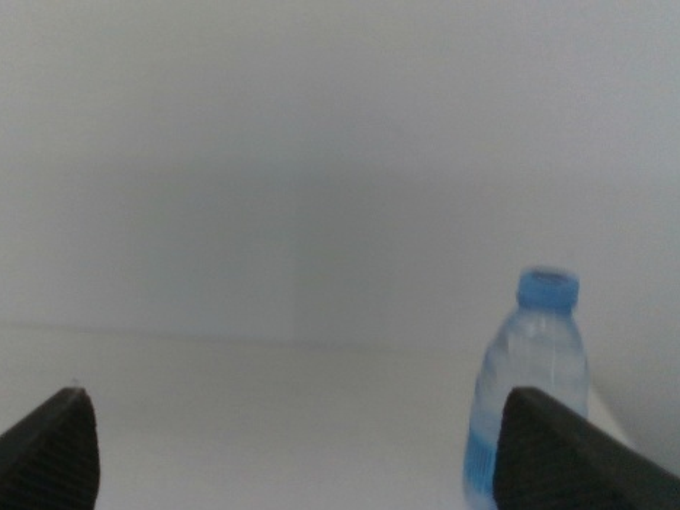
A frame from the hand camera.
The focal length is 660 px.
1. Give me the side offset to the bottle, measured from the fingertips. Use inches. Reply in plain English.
The side offset from the fingertips to the bottle works out to 5.7 inches to the right.
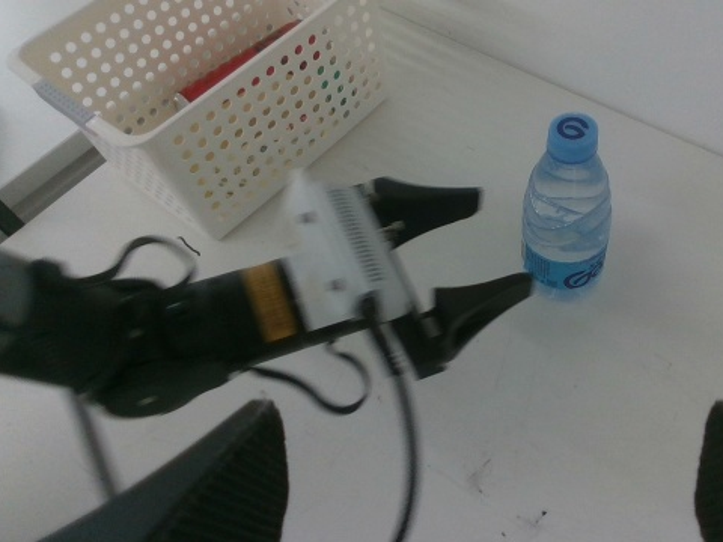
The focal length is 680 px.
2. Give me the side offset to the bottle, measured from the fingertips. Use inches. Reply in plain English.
The side offset from the fingertips to the bottle works out to 2.7 inches to the right.
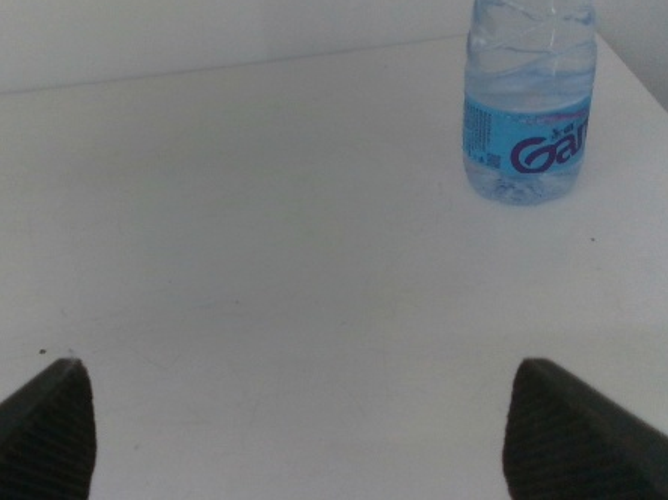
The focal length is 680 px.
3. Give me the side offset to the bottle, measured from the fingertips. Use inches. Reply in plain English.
The side offset from the fingertips to the bottle works out to 4.9 inches to the right.
